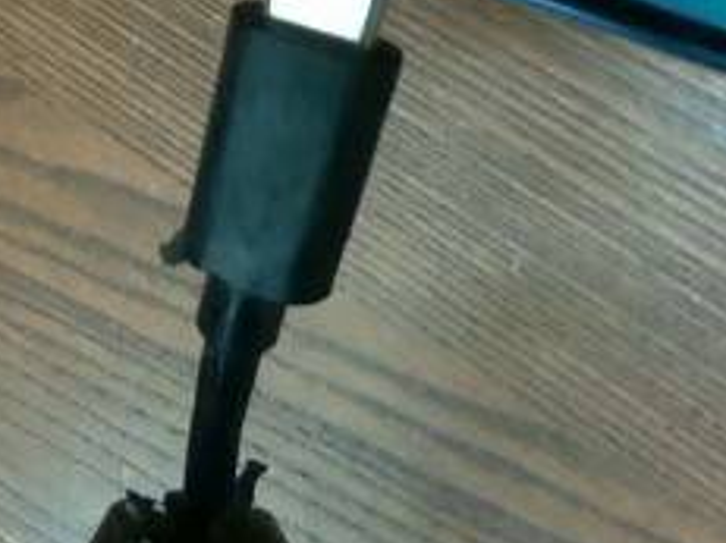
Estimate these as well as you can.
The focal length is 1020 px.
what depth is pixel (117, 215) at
11.4 inches
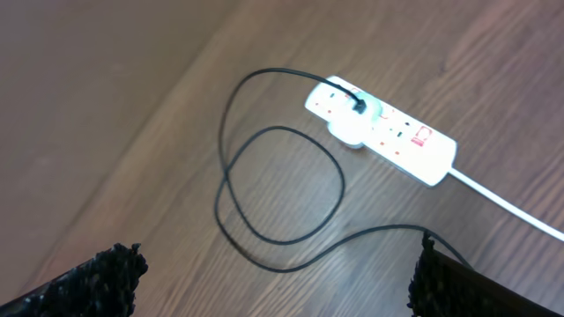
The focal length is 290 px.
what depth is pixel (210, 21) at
20.8 inches
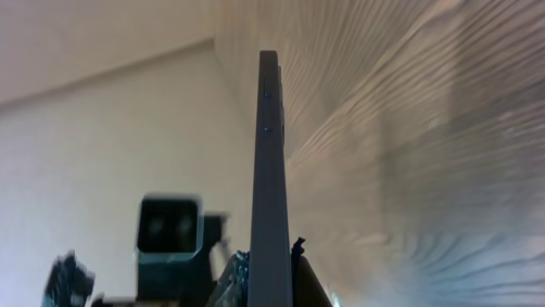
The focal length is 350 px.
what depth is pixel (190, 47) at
34.9 inches
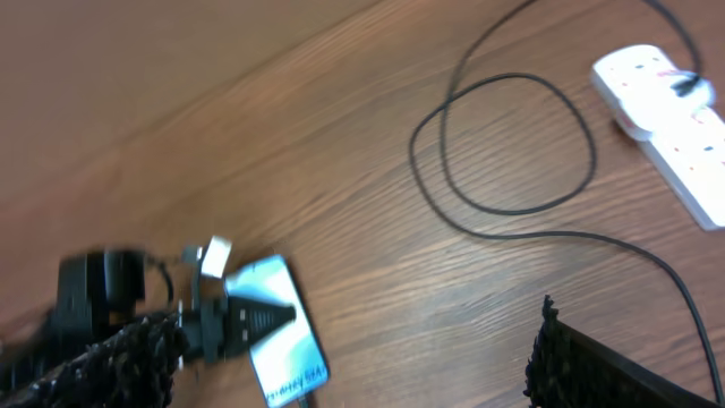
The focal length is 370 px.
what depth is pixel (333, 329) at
17.5 inches
